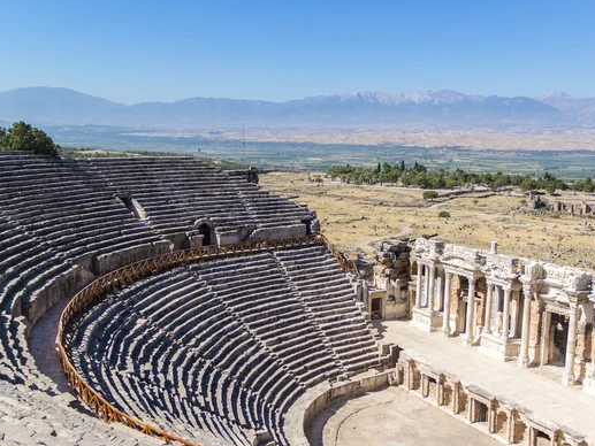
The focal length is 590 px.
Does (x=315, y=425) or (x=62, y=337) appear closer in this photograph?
(x=62, y=337)

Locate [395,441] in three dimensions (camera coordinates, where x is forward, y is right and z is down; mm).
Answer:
(24953, 4155, 9310)

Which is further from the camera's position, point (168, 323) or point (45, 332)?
point (168, 323)

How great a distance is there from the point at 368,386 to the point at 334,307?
16.9 feet

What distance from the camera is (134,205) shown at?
113 feet

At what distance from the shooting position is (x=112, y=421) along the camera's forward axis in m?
15.2

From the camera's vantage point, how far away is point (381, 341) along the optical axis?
32.1 meters

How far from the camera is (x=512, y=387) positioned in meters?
27.4

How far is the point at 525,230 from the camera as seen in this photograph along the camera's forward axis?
7720 cm

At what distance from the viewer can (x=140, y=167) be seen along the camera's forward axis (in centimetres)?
3805

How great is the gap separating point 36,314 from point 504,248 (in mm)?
52595

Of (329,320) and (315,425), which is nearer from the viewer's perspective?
(315,425)

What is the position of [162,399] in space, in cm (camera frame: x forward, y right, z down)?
(1942, -441, 580)

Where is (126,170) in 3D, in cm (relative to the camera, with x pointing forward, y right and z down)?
(3713, -1072, -327)

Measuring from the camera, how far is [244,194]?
129ft

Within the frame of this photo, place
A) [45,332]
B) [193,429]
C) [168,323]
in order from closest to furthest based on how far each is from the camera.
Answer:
[193,429] → [45,332] → [168,323]

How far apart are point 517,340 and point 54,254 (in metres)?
23.1

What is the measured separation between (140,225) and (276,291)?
8381 millimetres

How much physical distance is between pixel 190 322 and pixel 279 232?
11.4 meters

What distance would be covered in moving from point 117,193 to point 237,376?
14472mm

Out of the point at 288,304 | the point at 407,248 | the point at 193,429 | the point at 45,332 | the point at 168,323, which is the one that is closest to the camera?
the point at 193,429

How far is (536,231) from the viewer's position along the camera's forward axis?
76242 millimetres

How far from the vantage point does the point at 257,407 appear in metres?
24.4
